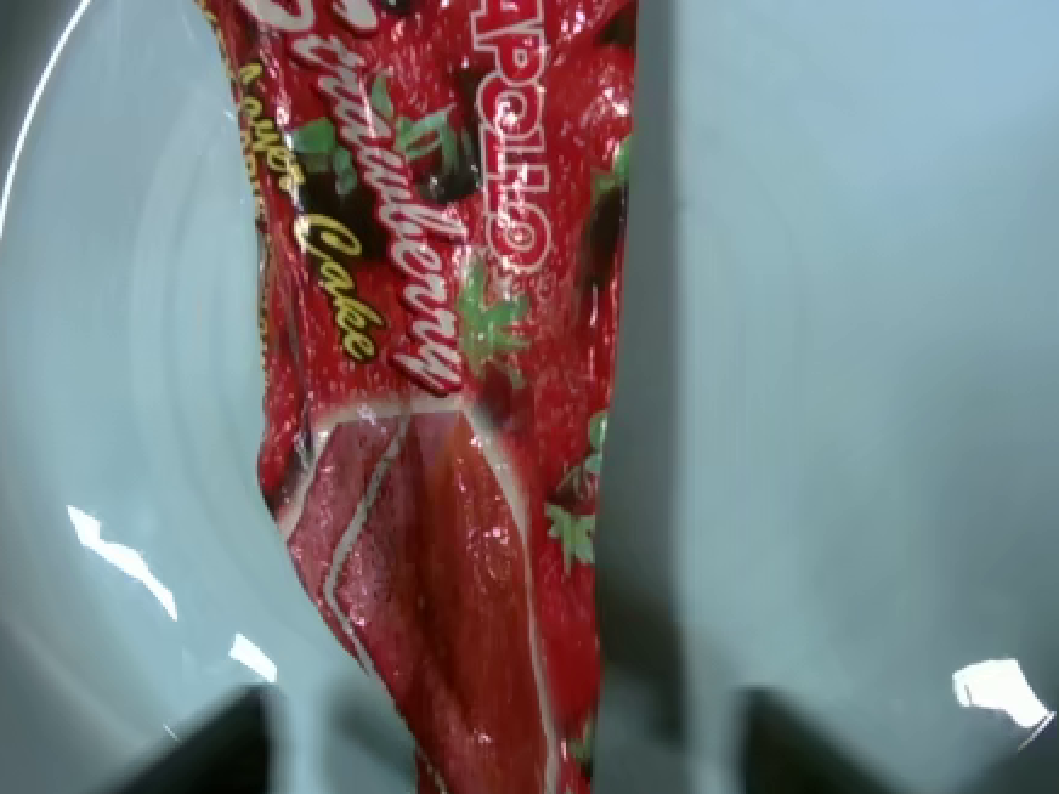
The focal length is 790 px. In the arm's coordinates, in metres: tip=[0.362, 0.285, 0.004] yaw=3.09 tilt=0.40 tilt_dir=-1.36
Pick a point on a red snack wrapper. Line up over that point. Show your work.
Red snack wrapper: pixel (440, 416)
Spot straight below the gripper: (503, 724)
Offset right in the picture ≈ -0.006 m
Offset up in the picture ≈ 0.038 m
Picture right, in the arm's axes = (cos(yaw), sin(yaw)) = (cos(3.09), sin(3.09)) = (-0.999, 0.052)
Picture up, in the arm's axes = (-sin(yaw), cos(yaw)) = (-0.052, -0.999)
Move = offset right × picture right + offset up × picture up = -0.006 × (-0.999, 0.052) + 0.038 × (-0.052, -0.999) = (0.004, -0.038) m
Target = tip + move = (0.362, 0.285) + (0.004, -0.038) = (0.366, 0.247) m
Length of the move = √(0.004² + (-0.038)²) = 0.038 m
Lined up before moving (within 0.02 m)? 0.038 ≥ 0.02, so no
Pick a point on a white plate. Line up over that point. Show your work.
White plate: pixel (902, 365)
Spot straight below the gripper: (503, 724)
Offset right in the picture ≈ 0.048 m
Offset up in the picture ≈ 0.045 m
Picture right, in the arm's axes = (cos(yaw), sin(yaw)) = (cos(3.09), sin(3.09)) = (-0.999, 0.052)
Picture up, in the arm's axes = (-sin(yaw), cos(yaw)) = (-0.052, -0.999)
Move = offset right × picture right + offset up × picture up = 0.048 × (-0.999, 0.052) + 0.045 × (-0.052, -0.999) = (-0.050, -0.042) m
Target = tip + move = (0.362, 0.285) + (-0.050, -0.042) = (0.312, 0.243) m
Length of the move = √((-0.050)² + (-0.042)²) = 0.065 m
Lined up before moving (within 0.02 m)? 0.065 ≥ 0.02, so no
